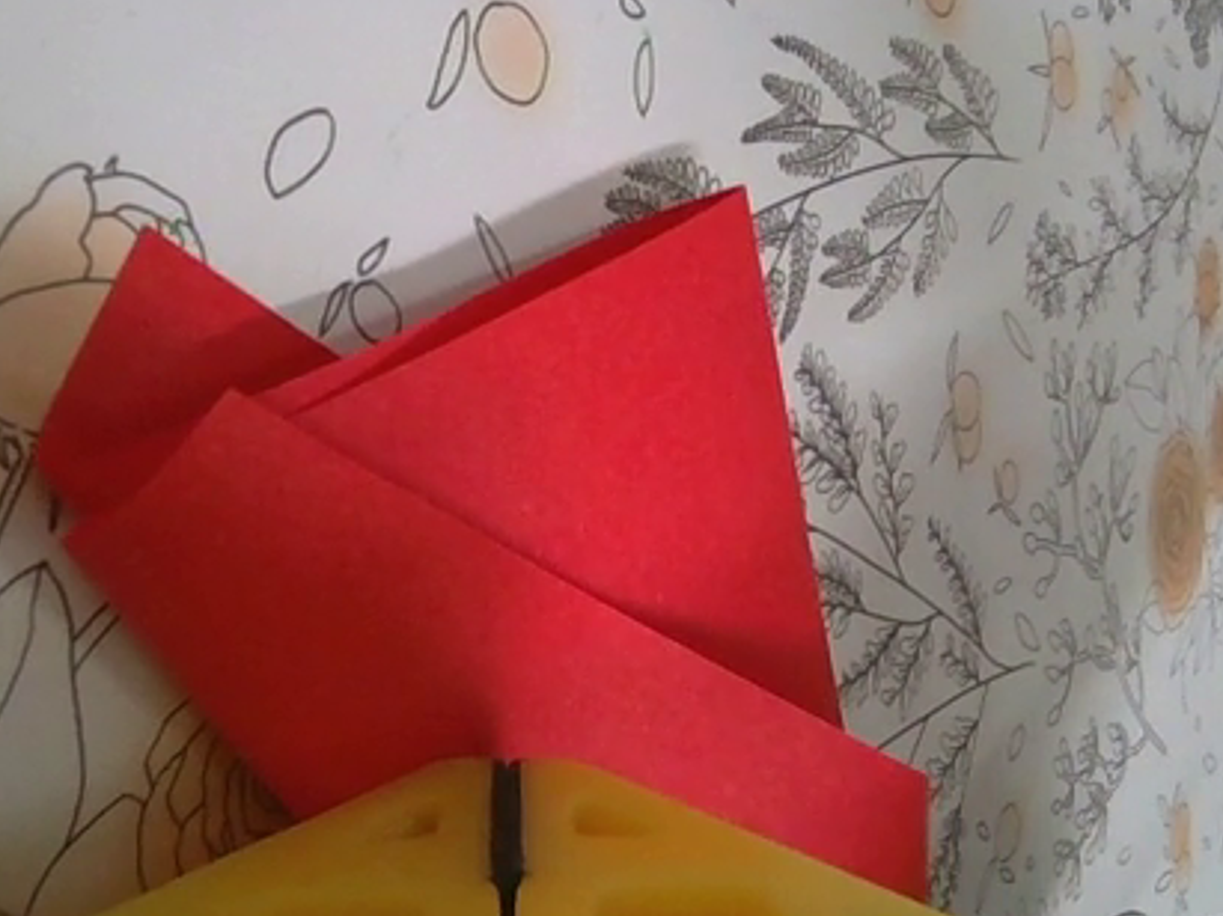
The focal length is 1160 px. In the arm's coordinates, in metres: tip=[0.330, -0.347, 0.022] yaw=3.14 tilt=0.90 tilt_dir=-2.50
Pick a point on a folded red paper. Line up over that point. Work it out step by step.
Folded red paper: pixel (534, 480)
Spot straight below the gripper: (450, 798)
Offset right in the image ≈ 0.004 m
Offset up in the image ≈ 0.027 m
Image right, in the arm's axes = (cos(yaw), sin(yaw)) = (cos(3.14), sin(3.14)) = (-1.000, 0.002)
Image up, in the arm's axes = (-sin(yaw), cos(yaw)) = (-0.002, -1.000)
Move = offset right · image right + offset up · image up = 0.004 · (-1.000, 0.002) + 0.027 · (-0.002, -1.000) = (-0.004, -0.027) m
Goal = tip + move = (0.330, -0.347) + (-0.004, -0.027) = (0.326, -0.374) m
Length of the move = √((-0.004)² + (-0.027)²) = 0.027 m
Lined up to begin with (within 0.02 m)? 0.027 ≥ 0.02, so no
